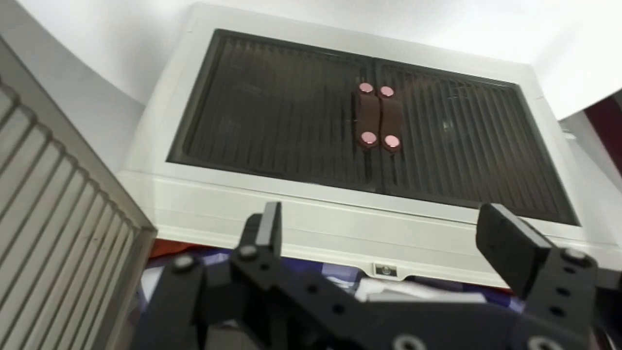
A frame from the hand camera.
**How far is the spot at <389, 166> from me, looking through this camera? Answer in centimeters.**
34.3 centimetres

**Which one's nearer, the spot at <128, 288> or the spot at <338, 18>?**
The spot at <128, 288>

**In terms of depth, which comes first from the camera: the spot at <84, 112> or the spot at <451, 186>?**
The spot at <451, 186>

**So how far away from us is the spot at <423, 302> in this picture? Answer in centimeters.**
9.7 centimetres

**How far from the camera would you say the spot at <327, 296> is? Answer in centimeters.**
8.8 centimetres

**Measure the spot at <338, 18> to the spot at <451, 186>, straight line. Answer in centimeters.**
27.4 centimetres

